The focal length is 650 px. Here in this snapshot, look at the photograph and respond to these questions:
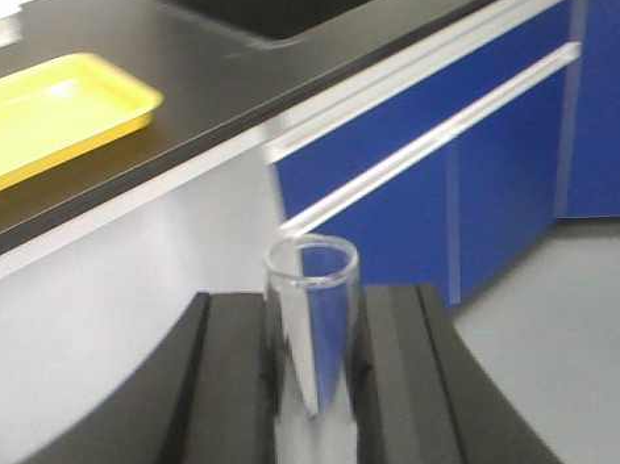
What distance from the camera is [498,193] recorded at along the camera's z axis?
1.352 metres

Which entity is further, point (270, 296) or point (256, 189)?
point (256, 189)

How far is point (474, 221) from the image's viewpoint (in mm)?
1335

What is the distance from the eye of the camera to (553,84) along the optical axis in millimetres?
1317

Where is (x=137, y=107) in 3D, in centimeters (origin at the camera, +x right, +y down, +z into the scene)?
(-21.8, -15.9, 81.2)

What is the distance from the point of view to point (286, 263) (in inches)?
4.48

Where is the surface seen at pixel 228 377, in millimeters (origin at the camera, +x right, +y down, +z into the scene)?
(-12, 21, 98)

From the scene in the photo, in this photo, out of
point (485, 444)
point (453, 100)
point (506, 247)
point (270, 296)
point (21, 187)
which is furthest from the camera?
point (506, 247)

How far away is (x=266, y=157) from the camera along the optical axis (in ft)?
2.881

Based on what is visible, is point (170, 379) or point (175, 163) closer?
point (170, 379)

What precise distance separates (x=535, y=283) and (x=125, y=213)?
3.591ft

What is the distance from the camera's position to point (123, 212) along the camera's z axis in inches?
29.66

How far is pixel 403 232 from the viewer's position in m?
1.175

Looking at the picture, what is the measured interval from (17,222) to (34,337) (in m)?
0.167

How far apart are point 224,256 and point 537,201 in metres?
0.870

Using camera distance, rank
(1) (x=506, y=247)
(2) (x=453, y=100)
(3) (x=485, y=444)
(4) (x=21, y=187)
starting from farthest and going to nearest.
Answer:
(1) (x=506, y=247)
(2) (x=453, y=100)
(4) (x=21, y=187)
(3) (x=485, y=444)

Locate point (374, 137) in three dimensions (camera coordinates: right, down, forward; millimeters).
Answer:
(102, -150, 1012)

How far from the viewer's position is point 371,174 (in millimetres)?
1046

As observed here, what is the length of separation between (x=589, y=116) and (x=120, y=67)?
3.295ft

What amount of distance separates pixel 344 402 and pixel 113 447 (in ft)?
0.132

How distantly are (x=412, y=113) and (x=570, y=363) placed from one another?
0.671m

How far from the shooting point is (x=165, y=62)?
950 mm

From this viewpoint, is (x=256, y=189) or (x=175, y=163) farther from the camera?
(x=256, y=189)
